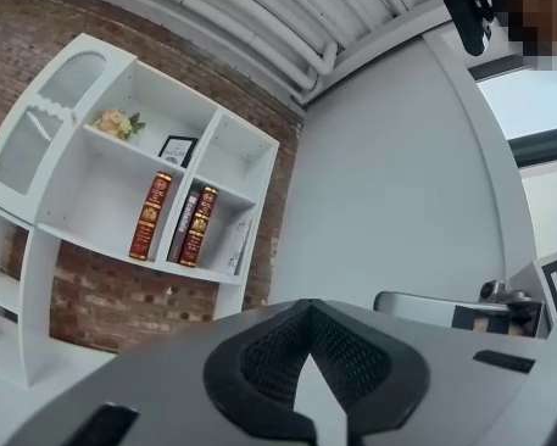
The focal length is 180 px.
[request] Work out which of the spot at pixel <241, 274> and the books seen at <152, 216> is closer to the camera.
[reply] That would be the books seen at <152, 216>.
